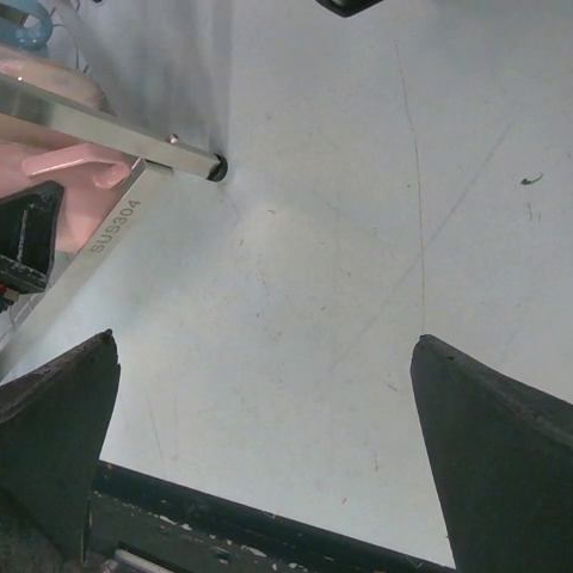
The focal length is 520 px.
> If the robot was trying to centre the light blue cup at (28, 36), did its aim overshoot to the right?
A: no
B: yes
B: yes
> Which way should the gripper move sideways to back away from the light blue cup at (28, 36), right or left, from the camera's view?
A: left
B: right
B: right
